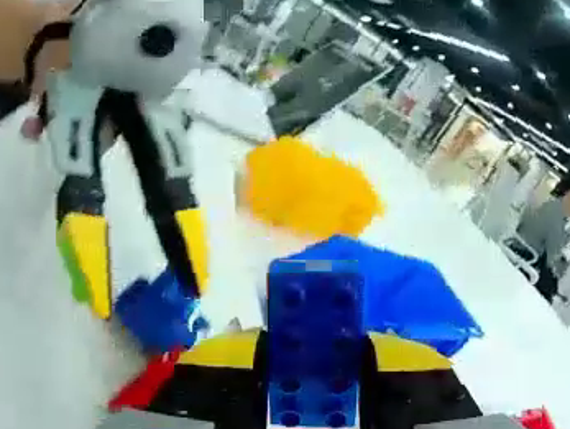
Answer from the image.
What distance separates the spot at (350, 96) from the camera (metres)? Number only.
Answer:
0.599
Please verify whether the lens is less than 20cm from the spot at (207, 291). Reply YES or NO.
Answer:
NO
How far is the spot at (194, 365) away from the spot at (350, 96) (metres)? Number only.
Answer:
0.592
